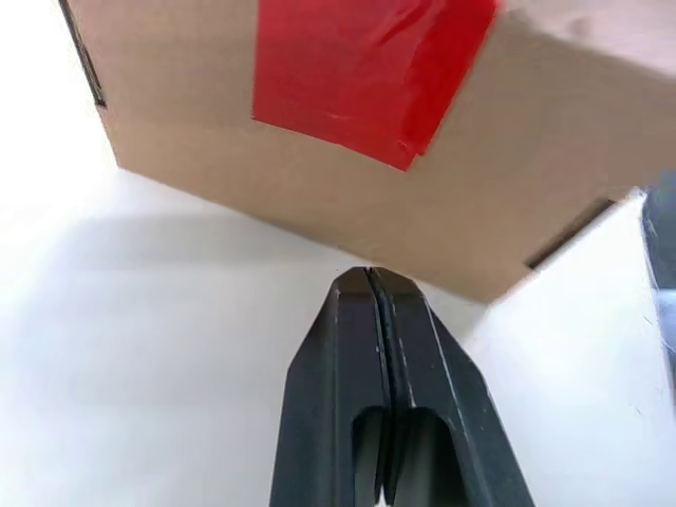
Please determine how far apart the surface at [625, 182] and the surface at [421, 277] are. Answer in inches. Format: JSON
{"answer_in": 2.3}

what is distance of the surface at [184, 134] to the camera
Answer in inches. Format: JSON
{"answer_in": 4.4}

Pick the farther one: the surface at [437, 168] or the surface at [421, 277]. Format: JSON
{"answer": "surface at [421, 277]"}

Please tell me the depth of the surface at [625, 182] as seen from the camera. Answer in inches. Format: JSON
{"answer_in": 3.4}

Straight-line distance, the surface at [437, 168] to the surface at [121, 78] (inches)? Format: JSON
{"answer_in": 3.2}

Of the two, the surface at [121, 78] and the surface at [214, 218], which one is farther back? Format: JSON
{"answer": "surface at [214, 218]"}

How far do you reckon the surface at [135, 123] is from the surface at [184, 134] (inches)? Format: JSON
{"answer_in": 0.6}

i need the depth for the surface at [135, 123]
Answer in inches. Format: JSON
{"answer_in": 4.5}

